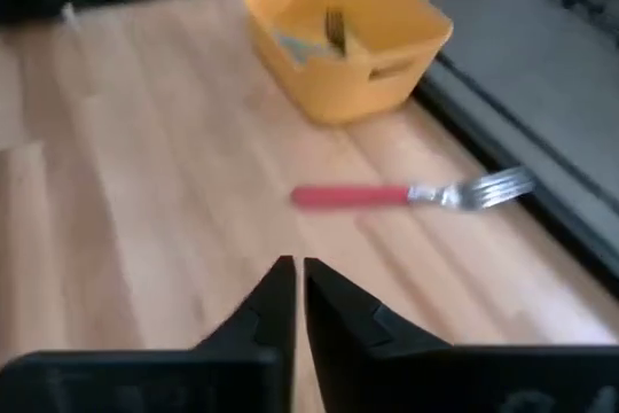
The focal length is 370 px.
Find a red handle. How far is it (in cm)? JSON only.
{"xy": [311, 196], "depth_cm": 30.6}
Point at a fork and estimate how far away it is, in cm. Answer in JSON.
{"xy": [469, 195], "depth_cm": 31.4}
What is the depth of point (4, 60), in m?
0.399
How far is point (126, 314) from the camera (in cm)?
24.7
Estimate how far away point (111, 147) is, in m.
0.333
